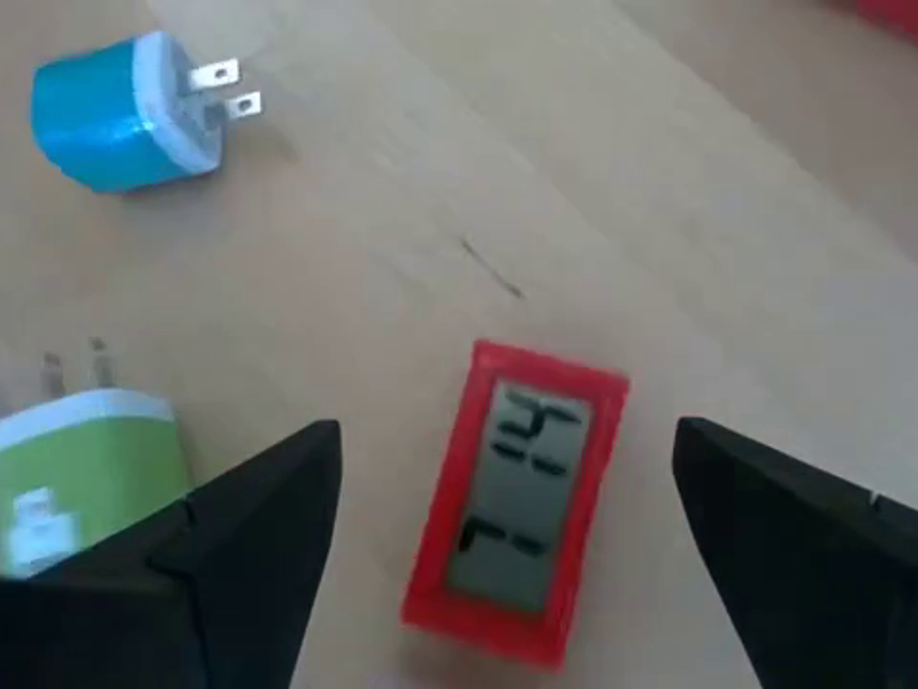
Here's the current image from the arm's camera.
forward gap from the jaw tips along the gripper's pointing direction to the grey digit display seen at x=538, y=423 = 1.0 inches
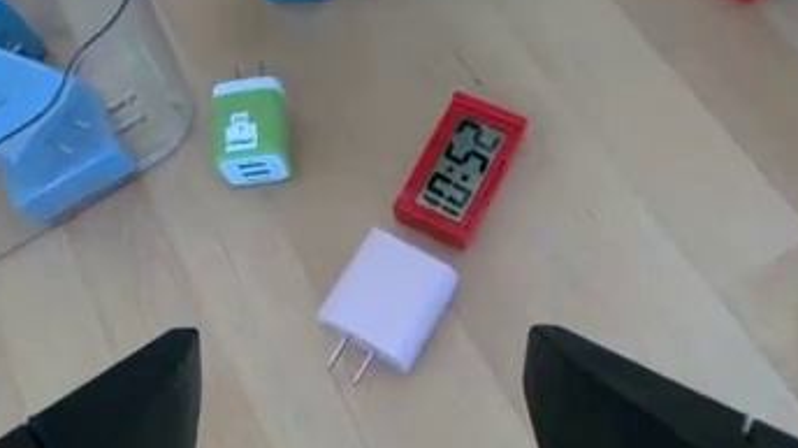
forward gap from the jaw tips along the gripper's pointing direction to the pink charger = 7.0 inches
